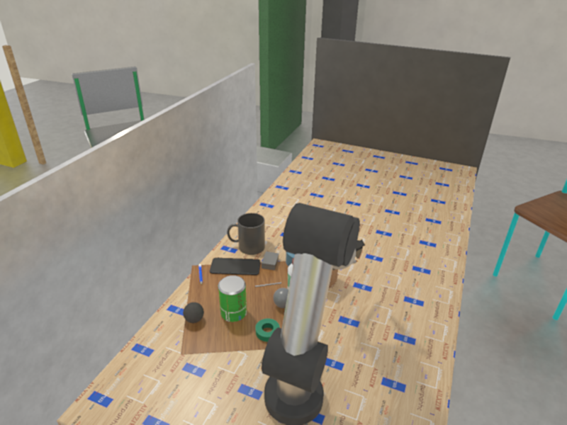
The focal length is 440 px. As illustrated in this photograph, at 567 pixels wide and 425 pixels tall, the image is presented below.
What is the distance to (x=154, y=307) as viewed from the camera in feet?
6.13

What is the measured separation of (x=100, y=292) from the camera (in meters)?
1.53

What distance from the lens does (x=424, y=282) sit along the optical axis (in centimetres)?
137.8

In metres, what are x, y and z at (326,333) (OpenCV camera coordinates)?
(0.115, 0.327, 1.197)

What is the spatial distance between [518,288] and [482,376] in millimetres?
719

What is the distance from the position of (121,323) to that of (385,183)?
47.38 inches

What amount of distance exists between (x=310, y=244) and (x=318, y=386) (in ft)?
1.26

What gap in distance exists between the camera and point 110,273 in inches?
61.29

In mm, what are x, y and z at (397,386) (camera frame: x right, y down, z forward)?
(272, 416, 1064)

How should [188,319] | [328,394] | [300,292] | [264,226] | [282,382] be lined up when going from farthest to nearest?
[264,226] > [188,319] > [328,394] > [282,382] > [300,292]

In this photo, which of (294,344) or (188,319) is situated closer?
(294,344)

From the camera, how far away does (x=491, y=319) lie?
2.29m

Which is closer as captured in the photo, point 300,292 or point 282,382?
point 300,292

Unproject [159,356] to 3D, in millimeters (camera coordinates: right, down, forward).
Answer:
(-313, 365, 1126)

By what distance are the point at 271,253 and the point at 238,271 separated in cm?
12.5

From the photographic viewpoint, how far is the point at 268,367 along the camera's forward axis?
3.036 feet

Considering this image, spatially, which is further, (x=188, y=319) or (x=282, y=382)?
(x=188, y=319)

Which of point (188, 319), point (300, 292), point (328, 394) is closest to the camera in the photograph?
point (300, 292)

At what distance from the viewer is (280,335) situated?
94.4cm

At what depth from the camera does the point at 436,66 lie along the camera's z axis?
1.90 metres

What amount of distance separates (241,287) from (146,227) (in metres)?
0.67

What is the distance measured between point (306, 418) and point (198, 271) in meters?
0.60

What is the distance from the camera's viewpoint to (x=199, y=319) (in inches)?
47.35
